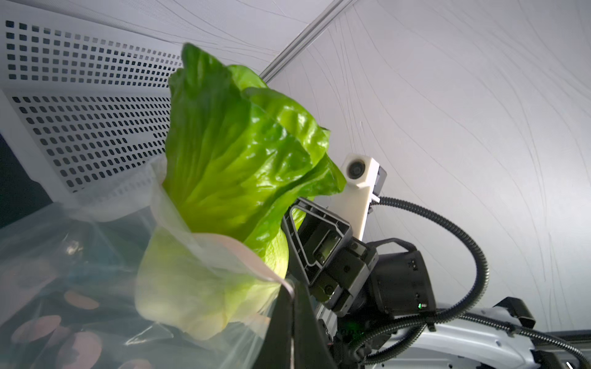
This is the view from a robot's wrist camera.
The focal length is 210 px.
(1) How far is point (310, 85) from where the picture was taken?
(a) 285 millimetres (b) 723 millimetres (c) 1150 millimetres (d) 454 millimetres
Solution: b
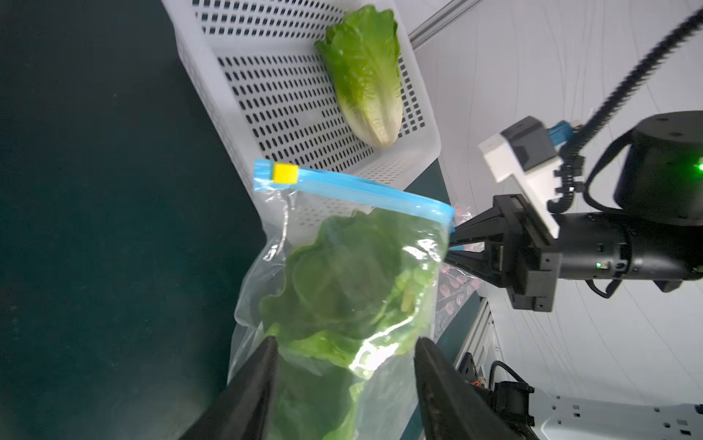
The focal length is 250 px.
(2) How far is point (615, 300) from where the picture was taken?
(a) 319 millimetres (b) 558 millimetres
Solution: b
